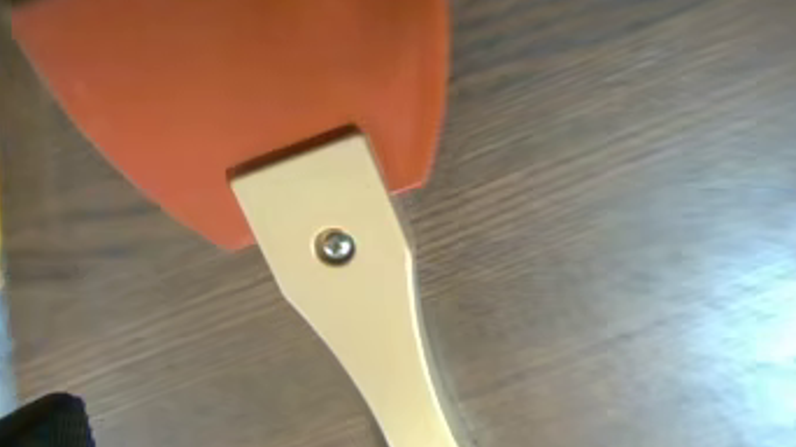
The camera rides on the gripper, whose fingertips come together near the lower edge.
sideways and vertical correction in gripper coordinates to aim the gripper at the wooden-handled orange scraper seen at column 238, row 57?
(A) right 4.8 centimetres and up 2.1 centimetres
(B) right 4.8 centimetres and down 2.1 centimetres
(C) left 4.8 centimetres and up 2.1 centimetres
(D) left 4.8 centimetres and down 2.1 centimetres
C
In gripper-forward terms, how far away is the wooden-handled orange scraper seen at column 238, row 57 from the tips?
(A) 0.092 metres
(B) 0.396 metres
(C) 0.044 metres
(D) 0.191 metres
A
